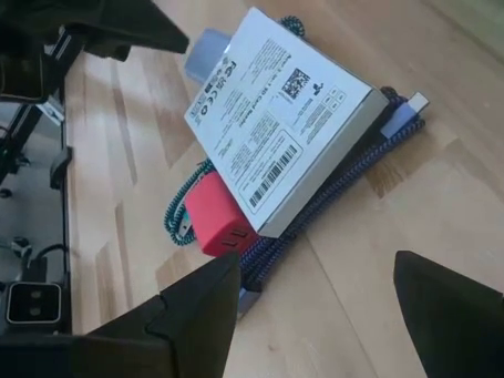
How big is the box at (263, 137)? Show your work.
Real span ≈ 8.1 cm
Opposite edges: (229, 189), (320, 53)
Apparent span = √((320 − 229)² + (189 − 53)²) = 164 px
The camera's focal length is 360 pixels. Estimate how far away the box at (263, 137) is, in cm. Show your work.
Distance from the camera = focal length × real span / apparent span = 360 × 8.1 / 164 = 17.8 cm
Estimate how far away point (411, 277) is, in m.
0.094
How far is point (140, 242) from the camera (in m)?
0.307
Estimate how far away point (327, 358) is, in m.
0.171
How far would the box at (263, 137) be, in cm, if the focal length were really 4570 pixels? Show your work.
Distance from the camera = focal length × real span / apparent span = 4570 × 8.1 / 164 = 225.7 cm
